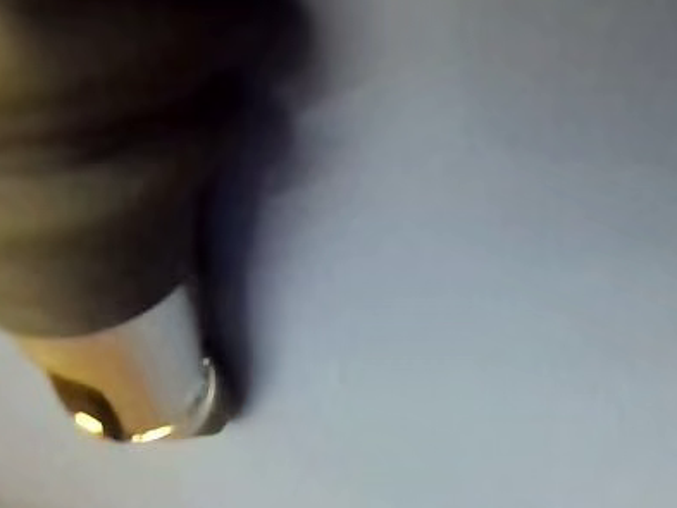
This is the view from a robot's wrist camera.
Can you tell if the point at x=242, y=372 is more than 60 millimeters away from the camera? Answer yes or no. Yes.
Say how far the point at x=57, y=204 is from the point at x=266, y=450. About 101 millimeters.
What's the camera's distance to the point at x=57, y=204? About 58 millimeters.
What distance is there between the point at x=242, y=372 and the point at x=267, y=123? About 68 millimeters.
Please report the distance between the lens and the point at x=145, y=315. About 77 millimeters.
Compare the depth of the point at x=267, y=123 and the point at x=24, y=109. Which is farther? The point at x=267, y=123.
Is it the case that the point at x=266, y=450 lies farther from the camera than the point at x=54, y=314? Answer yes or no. Yes.
